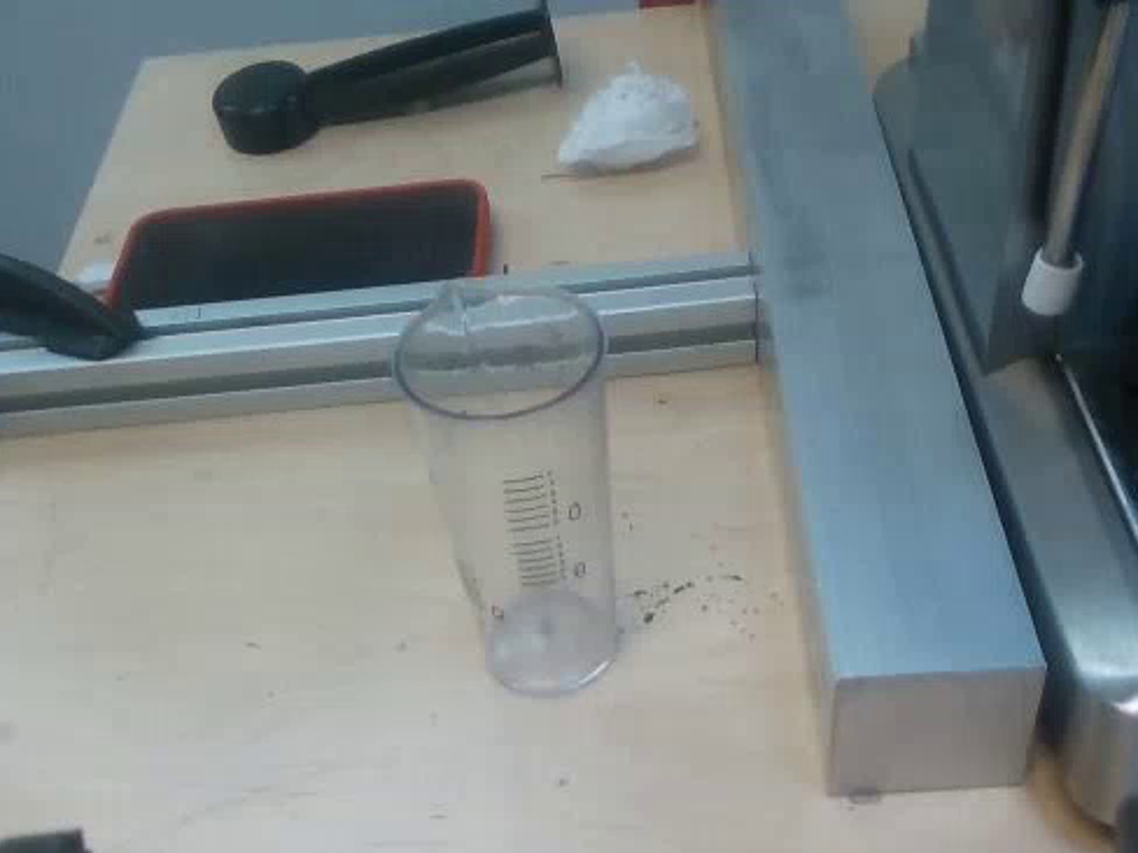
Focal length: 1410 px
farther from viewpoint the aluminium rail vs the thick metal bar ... the aluminium rail
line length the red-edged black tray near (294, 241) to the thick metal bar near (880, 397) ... 0.257 m
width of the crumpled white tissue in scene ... 0.052 m
